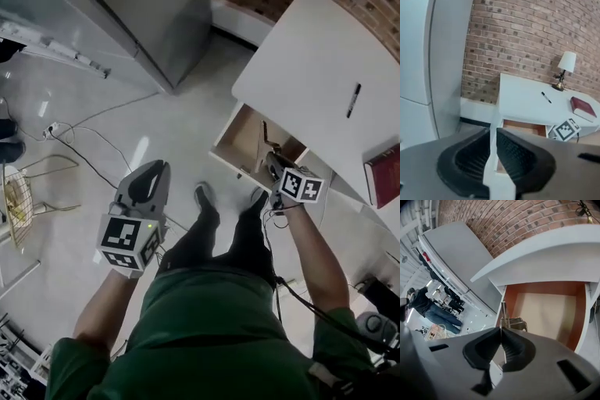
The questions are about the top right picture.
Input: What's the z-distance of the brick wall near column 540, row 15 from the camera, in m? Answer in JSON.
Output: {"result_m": 0.610}
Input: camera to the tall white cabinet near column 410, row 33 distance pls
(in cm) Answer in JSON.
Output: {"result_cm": 19.7}
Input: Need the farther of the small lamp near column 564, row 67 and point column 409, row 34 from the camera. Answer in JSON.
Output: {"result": "small lamp near column 564, row 67"}
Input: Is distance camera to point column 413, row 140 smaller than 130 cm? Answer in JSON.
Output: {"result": true}
